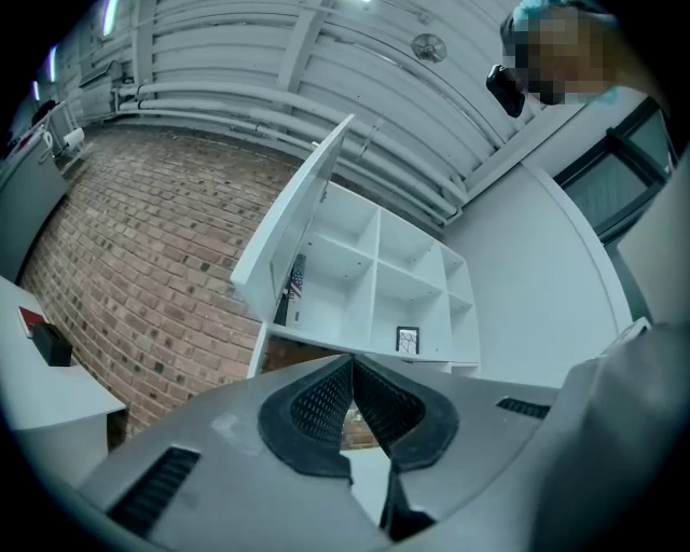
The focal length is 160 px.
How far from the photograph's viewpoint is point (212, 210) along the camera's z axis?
0.680 metres

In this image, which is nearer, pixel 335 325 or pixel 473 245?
pixel 335 325

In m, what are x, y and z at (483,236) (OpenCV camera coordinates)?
(1.189, -0.340, 1.164)

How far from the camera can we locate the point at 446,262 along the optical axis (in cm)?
97.0

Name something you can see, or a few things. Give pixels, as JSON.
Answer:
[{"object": "door", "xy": [292, 232]}]

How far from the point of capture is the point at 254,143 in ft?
3.294

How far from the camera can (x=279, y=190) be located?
91.6 centimetres

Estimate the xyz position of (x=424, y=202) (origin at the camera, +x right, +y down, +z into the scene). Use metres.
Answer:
(0.709, -0.680, 1.352)

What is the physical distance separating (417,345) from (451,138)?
1.700 metres

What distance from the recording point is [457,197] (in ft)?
3.803

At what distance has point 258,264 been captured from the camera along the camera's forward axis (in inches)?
5.17

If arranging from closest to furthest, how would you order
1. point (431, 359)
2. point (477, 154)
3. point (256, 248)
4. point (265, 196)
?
1. point (256, 248)
2. point (431, 359)
3. point (265, 196)
4. point (477, 154)

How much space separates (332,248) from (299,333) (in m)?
0.312

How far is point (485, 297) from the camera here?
1.026 metres

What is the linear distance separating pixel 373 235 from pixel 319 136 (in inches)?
35.46

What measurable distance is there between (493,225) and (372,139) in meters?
1.204

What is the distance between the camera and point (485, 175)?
1.095 meters

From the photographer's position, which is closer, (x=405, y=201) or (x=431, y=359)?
(x=431, y=359)
